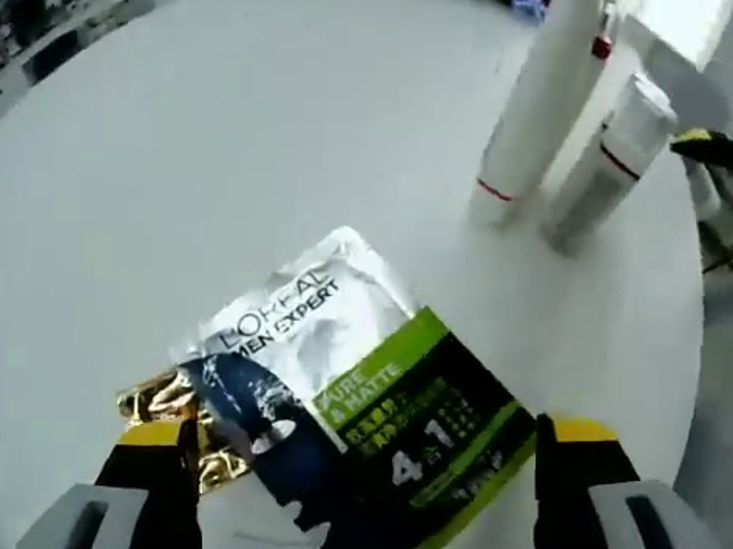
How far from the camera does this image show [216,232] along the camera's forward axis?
0.179 metres

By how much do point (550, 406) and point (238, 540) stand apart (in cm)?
17.1

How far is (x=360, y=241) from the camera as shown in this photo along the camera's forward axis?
18.2 cm

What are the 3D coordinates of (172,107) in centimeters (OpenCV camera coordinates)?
(-18.5, -16.2, 24.2)

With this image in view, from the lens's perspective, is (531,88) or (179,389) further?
(179,389)

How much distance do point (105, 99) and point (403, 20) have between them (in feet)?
1.424

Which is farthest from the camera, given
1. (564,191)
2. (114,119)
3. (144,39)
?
(144,39)

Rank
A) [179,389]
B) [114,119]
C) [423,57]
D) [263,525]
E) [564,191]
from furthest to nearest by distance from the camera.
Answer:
[423,57] → [114,119] → [564,191] → [179,389] → [263,525]

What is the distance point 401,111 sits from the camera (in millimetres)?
250

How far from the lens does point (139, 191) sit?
7.51 inches

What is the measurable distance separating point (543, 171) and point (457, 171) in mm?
75

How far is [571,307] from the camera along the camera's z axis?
0.176 meters

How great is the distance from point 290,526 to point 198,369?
0.087 meters

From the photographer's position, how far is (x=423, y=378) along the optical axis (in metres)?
0.147

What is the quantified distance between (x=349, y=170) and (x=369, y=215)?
0.131ft

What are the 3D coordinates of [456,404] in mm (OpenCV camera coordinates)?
(43, 61, 142)

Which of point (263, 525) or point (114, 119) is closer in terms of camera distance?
point (263, 525)

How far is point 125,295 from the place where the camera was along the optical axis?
0.506ft

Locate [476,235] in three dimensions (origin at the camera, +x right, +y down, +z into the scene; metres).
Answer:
(0.068, -0.024, 0.194)

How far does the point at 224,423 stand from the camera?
0.129 meters

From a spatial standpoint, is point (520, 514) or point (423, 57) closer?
point (520, 514)

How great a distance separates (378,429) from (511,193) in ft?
0.454

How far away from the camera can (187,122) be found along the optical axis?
0.229 metres
